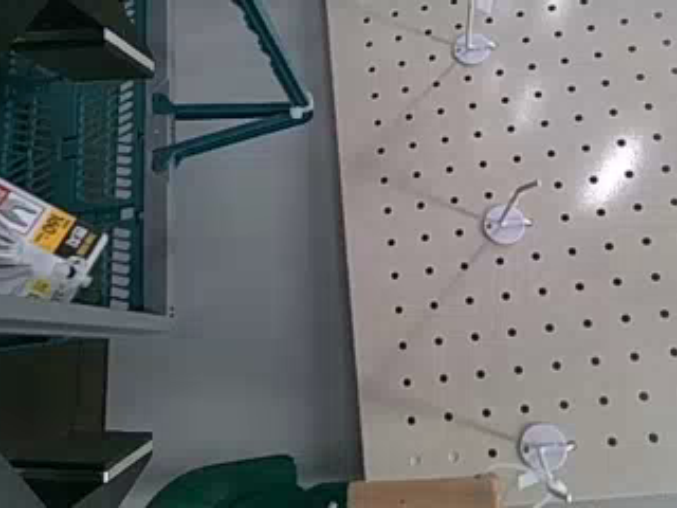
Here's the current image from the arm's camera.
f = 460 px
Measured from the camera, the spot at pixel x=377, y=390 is 361 millimetres away.
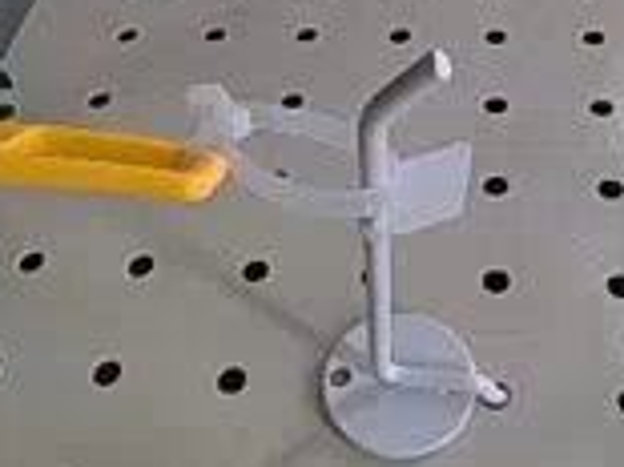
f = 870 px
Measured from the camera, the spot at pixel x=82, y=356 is 207 millimetres away.
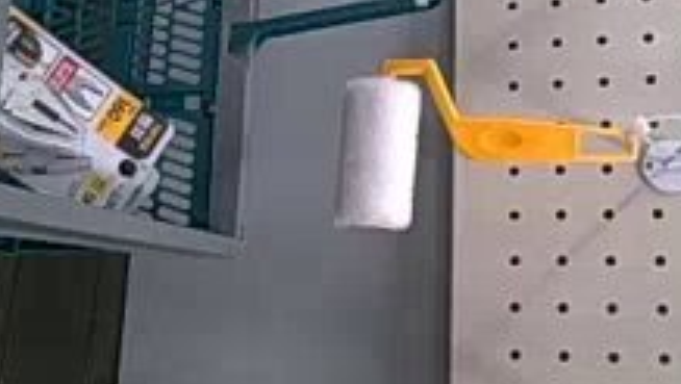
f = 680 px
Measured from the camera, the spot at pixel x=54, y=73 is 351 millimetres away.
